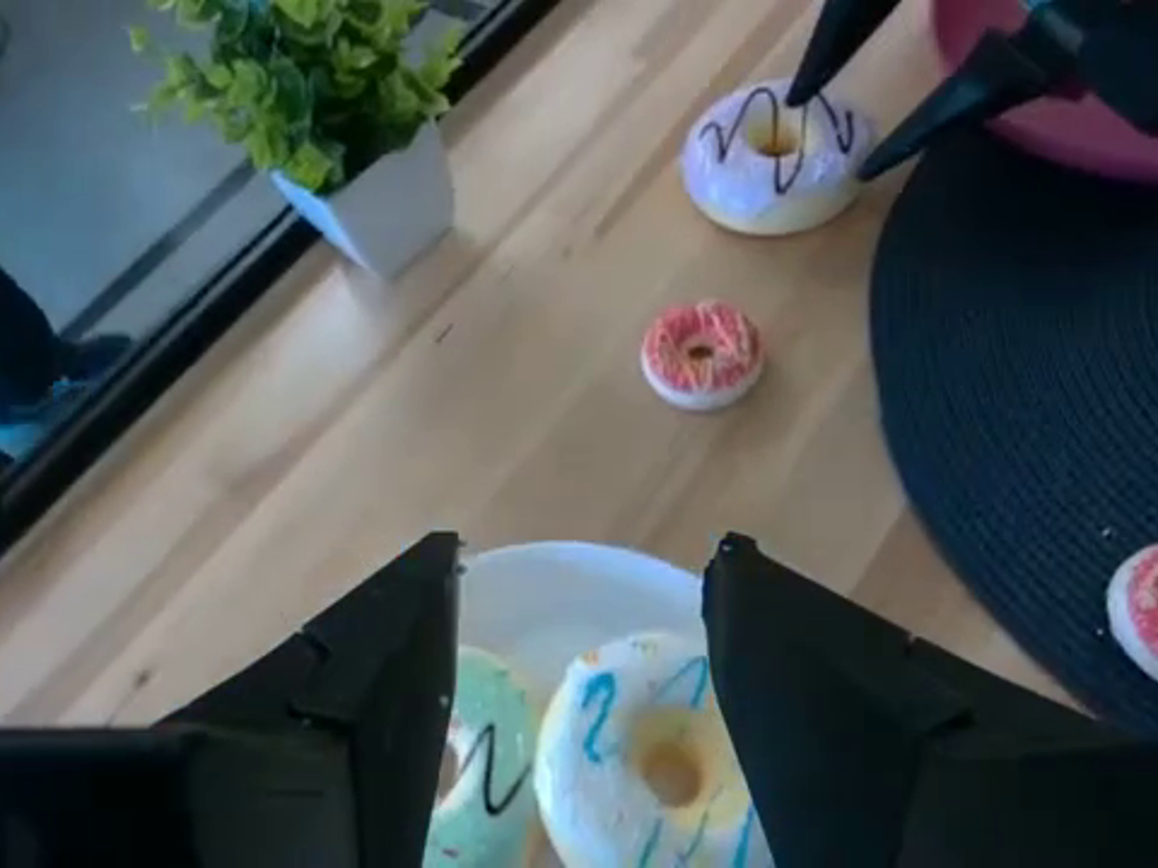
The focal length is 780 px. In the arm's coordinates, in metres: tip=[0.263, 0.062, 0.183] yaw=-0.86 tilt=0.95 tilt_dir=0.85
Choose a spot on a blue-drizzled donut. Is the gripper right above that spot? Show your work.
Blue-drizzled donut: pixel (650, 760)
Going straight down, the gripper lands at: (654, 775)
Offset right in the image: about -0.001 m
Offset up in the image: about 0.003 m
Image right, in the arm's axes = (cos(yaw), sin(yaw)) = (cos(-0.86), sin(-0.86)) = (0.652, -0.758)
Image up, in the arm's axes = (-sin(yaw), cos(yaw)) = (0.758, 0.652)
Move = offset right * image right + offset up * image up = -0.001 * (0.652, -0.758) + 0.003 * (0.758, 0.652) = (0.002, 0.003) m
Target = tip + move = (0.263, 0.062) + (0.002, 0.003) = (0.265, 0.065) m
Distance to move = sqrt(0.002^2 + 0.003^2) = 0.004 m
Lined up (within 0.02 m)? 0.004 < 0.02, so yes
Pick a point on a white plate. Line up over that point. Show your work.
White plate: pixel (575, 579)
Going straight down, the gripper lands at: (654, 775)
Offset right in the image: about -0.025 m
Offset up in the image: about 0.075 m
Image right, in the arm's axes = (cos(yaw), sin(yaw)) = (cos(-0.86), sin(-0.86)) = (0.652, -0.758)
Image up, in the arm's axes = (-sin(yaw), cos(yaw)) = (0.758, 0.652)
Move = offset right * image right + offset up * image up = -0.025 * (0.652, -0.758) + 0.075 * (0.758, 0.652) = (0.041, 0.068) m
Target = tip + move = (0.263, 0.062) + (0.041, 0.068) = (0.304, 0.130) m
Distance to move = sqrt(0.041^2 + 0.068^2) = 0.079 m
Already lined up (within 0.02 m)? 0.079 >= 0.02, so no
